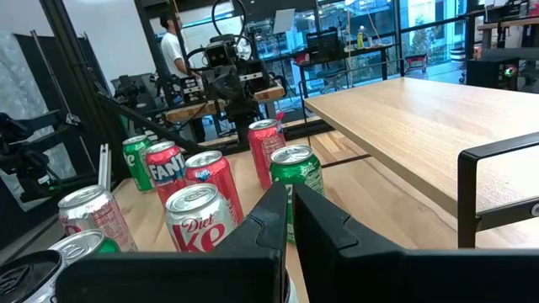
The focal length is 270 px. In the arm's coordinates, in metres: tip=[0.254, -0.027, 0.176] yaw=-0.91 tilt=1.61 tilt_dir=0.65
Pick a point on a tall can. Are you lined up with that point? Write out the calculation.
Tall can: at (200, 224)
Where the gripper would land if lowered straight down: (310, 278)
Error right in the picture ≈ -0.094 m
Error up in the picture ≈ 0.134 m
Picture right, in the arm's axes = (cos(yaw), sin(yaw)) = (cos(-0.91), sin(-0.91)) = (0.614, -0.790)
Picture up, in the arm's axes = (-sin(yaw), cos(yaw)) = (0.790, 0.614)
Move = error right × picture right + error up × picture up = -0.094 × (0.614, -0.790) + 0.134 × (0.790, 0.614) = (0.048, 0.157) m
Goal = tip + move = (0.254, -0.027) + (0.048, 0.157) = (0.302, 0.130) m
Distance to move = √(0.048² + 0.157²) = 0.164 m
Lined up (within 0.02 m)? 0.164 ≥ 0.02, so no
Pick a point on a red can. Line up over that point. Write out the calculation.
Red can: at (206, 165)
Where the gripper would land if lowered straight down: (310, 278)
Error right in the picture ≈ -0.110 m
Error up in the picture ≈ 0.256 m
Picture right, in the arm's axes = (cos(yaw), sin(yaw)) = (cos(-0.91), sin(-0.91)) = (0.614, -0.790)
Picture up, in the arm's axes = (-sin(yaw), cos(yaw)) = (0.790, 0.614)
Move = error right × picture right + error up × picture up = -0.110 × (0.614, -0.790) + 0.256 × (0.790, 0.614) = (0.135, 0.244) m
Goal = tip + move = (0.254, -0.027) + (0.135, 0.244) = (0.389, 0.217) m
Distance to move = √(0.135² + 0.244²) = 0.279 m
Lined up before moving (within 0.02 m)? 0.279 ≥ 0.02, so no
